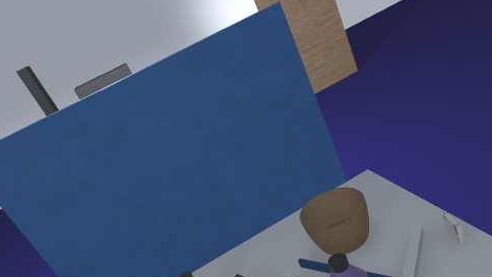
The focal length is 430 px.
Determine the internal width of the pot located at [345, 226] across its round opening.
approx. 13.7 cm
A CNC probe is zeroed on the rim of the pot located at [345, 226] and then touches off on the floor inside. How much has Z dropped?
approx. 7.9 cm
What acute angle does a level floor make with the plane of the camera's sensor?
approx. 71 degrees
